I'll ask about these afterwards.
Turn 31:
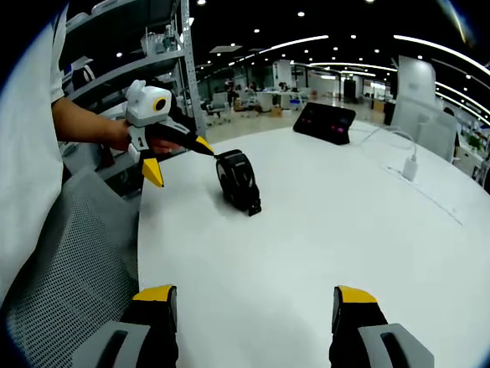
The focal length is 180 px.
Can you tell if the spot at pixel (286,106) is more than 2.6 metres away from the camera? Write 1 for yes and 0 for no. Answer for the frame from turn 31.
1

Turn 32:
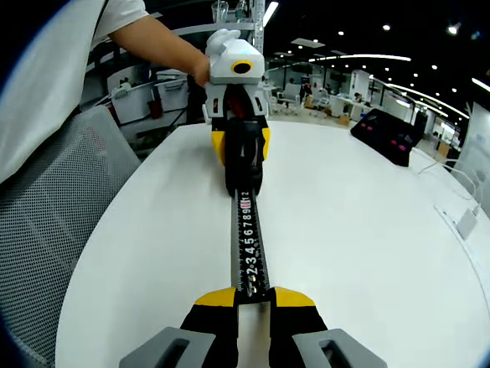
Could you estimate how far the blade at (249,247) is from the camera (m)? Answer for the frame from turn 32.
0.146 metres

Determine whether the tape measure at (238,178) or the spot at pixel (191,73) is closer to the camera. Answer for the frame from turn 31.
The tape measure at (238,178)

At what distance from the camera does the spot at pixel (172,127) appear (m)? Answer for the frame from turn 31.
0.304 metres

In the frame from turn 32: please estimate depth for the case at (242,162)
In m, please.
0.205 metres

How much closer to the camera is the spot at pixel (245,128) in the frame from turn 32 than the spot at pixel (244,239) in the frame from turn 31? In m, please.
0.035 metres

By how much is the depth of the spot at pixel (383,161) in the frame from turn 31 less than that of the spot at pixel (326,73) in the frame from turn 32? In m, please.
3.993 metres

